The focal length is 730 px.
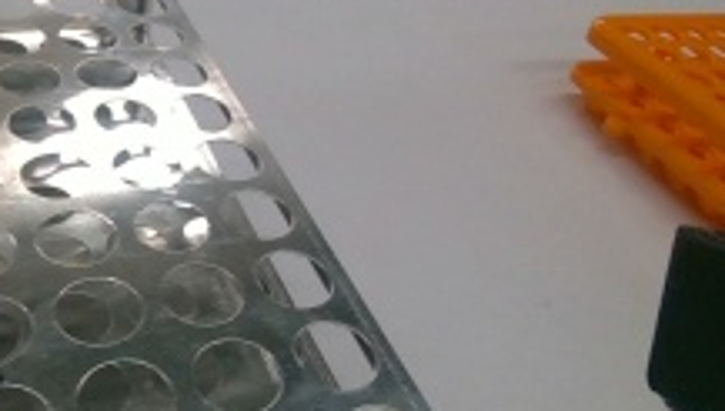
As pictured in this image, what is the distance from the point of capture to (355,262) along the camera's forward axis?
29.3 cm

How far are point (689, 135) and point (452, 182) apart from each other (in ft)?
0.419

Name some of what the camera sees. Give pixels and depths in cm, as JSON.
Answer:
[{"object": "metal rack", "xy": [121, 295], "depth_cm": 15.3}]

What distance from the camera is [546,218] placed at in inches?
13.88

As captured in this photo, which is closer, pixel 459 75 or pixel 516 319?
pixel 516 319

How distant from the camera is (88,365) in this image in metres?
0.137

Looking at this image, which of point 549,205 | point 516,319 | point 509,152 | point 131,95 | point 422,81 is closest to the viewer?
point 131,95

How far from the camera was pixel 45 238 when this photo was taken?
0.160 metres

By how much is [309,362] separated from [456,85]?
0.982 feet

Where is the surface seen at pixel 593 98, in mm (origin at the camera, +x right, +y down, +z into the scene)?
(125, -58, 430)

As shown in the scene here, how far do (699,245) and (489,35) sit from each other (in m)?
0.413

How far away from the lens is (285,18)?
0.441 metres

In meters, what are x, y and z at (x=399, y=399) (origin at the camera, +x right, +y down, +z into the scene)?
(0.007, 0.041, 0.155)

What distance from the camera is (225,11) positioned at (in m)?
0.430

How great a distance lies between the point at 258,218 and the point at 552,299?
6.49 inches

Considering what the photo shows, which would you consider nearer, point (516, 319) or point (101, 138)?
point (101, 138)

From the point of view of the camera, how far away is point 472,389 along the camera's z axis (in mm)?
260

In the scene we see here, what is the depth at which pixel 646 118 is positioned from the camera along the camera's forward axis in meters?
0.409
